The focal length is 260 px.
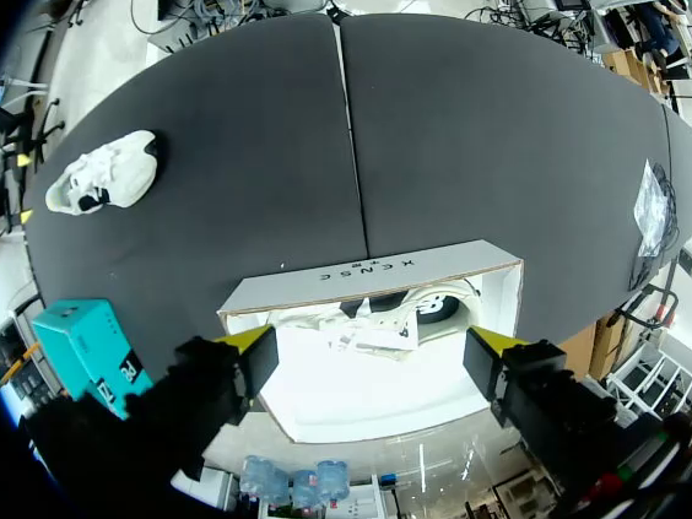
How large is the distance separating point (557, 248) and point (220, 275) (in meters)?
0.599

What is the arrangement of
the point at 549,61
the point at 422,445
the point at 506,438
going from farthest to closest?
the point at 506,438 → the point at 422,445 → the point at 549,61

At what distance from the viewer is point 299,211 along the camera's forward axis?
34.3 centimetres

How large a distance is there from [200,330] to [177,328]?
2.27 inches

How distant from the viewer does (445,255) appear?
1.065 ft

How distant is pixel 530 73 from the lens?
26.8 cm

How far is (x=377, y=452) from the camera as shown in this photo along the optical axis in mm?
1756

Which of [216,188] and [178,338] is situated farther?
[178,338]

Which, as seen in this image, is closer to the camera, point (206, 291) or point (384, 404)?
point (206, 291)

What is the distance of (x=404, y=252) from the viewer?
36.3cm

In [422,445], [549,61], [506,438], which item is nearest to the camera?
[549,61]

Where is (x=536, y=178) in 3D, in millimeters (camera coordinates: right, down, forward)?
(317, -131, 330)

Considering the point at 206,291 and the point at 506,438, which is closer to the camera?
the point at 206,291

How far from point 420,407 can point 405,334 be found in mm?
230

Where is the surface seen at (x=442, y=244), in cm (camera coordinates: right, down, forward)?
(14.1, -2.1, 36.1)

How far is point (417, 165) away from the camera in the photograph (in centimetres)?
32.6

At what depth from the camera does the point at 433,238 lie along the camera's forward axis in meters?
0.359

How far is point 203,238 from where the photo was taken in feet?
1.152

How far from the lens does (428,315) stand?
1.122 ft

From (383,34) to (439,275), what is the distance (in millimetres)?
342

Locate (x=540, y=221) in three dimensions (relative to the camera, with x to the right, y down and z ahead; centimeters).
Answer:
(33.8, -6.1, 35.5)

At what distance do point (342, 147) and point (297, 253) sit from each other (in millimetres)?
158

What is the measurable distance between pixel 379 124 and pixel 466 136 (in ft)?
0.425
